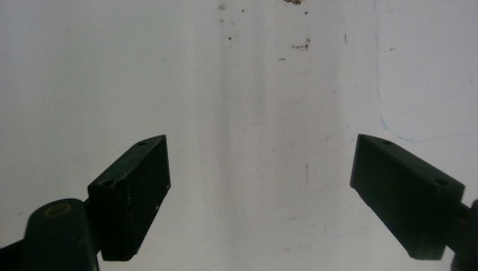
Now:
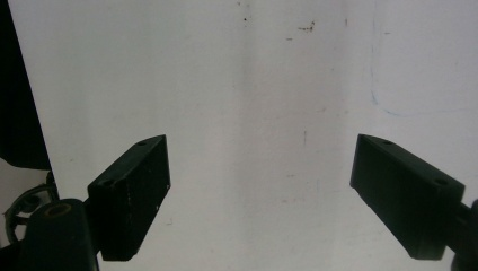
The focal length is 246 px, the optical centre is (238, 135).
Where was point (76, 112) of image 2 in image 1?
[27, 153]
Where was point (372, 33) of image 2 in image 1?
[376, 49]
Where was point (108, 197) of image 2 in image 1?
on the gripper
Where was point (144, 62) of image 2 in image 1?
[112, 91]
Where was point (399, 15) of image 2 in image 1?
[404, 29]
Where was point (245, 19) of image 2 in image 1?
[230, 38]
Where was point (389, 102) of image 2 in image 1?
[401, 126]
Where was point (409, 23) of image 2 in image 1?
[416, 37]
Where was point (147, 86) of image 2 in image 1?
[115, 119]
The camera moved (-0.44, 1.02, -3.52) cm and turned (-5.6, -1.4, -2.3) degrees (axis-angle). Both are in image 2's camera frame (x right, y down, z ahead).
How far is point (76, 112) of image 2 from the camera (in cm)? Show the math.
In image 1: (27, 153)
Lens distortion: small
Without the rotation = (27, 153) rotated by (5.6, 1.4, 2.3) degrees = (37, 121)
Shift in x = 37 - 76 = -39 px
Pixels from centre = 37 - 238 = -201 px
Depth = (focal length * move right - pixels from centre * move ahead) / shift = (246 * (-0.44) - (-201) * (-3.52)) / (-39) = (-108.24 - 707.52) / (-39) = -815.76 / (-39) = 20.9 cm
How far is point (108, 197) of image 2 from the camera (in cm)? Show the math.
In image 1: it moves with the camera, so can't triangulate
Depth by eye ≈ 6.4 cm
